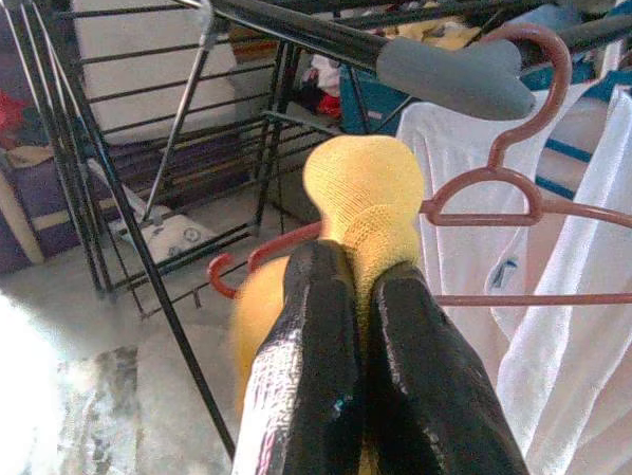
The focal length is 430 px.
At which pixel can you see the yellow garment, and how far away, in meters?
(363, 188), 0.100 meters

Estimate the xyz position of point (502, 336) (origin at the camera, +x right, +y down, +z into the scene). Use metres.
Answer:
(0.214, 0.114, 0.484)

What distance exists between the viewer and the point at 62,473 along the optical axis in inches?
33.01

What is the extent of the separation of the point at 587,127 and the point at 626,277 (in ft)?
0.46

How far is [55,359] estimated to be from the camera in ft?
3.53

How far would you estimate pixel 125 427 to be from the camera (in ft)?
2.99

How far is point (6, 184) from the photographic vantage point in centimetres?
124.6

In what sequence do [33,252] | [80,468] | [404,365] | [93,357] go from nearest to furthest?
1. [404,365]
2. [80,468]
3. [93,357]
4. [33,252]

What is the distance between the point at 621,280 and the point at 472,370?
40.8cm

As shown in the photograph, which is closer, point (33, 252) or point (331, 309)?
point (331, 309)

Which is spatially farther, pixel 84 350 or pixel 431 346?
pixel 84 350

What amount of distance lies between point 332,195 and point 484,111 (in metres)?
0.10

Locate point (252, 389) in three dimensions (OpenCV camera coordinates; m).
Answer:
(-0.010, 0.023, 0.065)

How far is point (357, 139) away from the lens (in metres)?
0.11

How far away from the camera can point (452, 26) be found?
0.93m

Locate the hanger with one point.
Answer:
[510,188]

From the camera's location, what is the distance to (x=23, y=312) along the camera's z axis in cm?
122.3

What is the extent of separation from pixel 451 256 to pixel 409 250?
433 millimetres

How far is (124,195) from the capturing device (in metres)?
0.64
